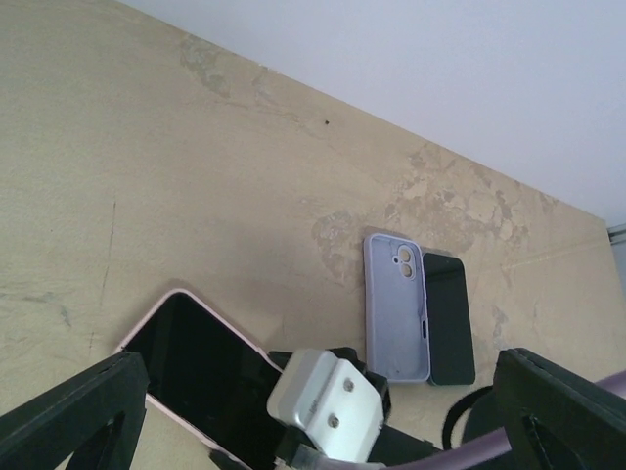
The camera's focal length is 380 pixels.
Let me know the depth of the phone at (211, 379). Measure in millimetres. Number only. 285
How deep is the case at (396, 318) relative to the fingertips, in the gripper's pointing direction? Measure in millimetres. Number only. 254
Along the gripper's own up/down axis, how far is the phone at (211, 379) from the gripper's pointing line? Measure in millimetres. down by 148
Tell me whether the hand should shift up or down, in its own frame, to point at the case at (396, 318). down
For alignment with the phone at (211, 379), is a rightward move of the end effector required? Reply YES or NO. NO
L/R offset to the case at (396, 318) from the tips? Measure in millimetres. right by 83
